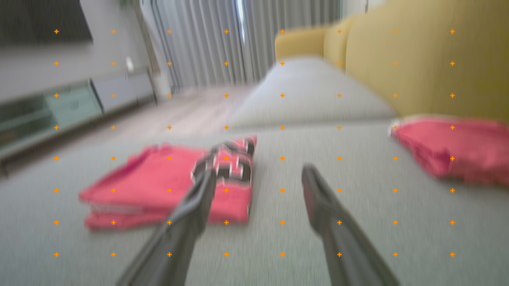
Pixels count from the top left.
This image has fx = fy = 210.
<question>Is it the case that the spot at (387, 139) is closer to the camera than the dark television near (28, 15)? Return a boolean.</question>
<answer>true</answer>
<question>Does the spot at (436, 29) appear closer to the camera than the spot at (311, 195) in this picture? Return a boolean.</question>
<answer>false</answer>
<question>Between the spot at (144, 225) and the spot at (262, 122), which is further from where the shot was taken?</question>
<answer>spot at (262, 122)</answer>
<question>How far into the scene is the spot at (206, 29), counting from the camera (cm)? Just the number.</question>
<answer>359.2</answer>
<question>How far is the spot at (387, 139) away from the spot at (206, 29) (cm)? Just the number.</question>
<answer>387.0</answer>
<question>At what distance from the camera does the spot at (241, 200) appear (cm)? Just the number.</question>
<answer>23.4</answer>
